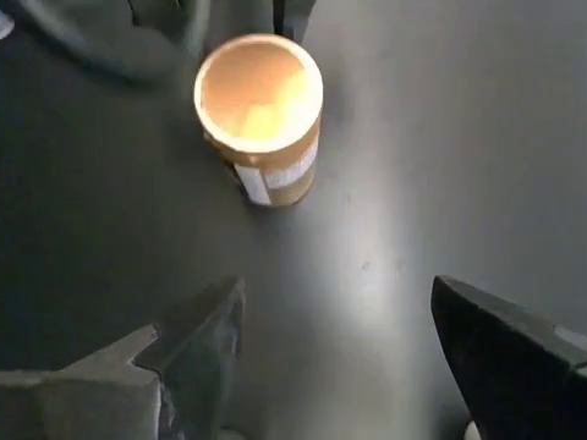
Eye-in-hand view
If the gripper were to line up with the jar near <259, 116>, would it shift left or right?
left

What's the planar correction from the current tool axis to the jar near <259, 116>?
1.3 inches left, 1.4 inches up

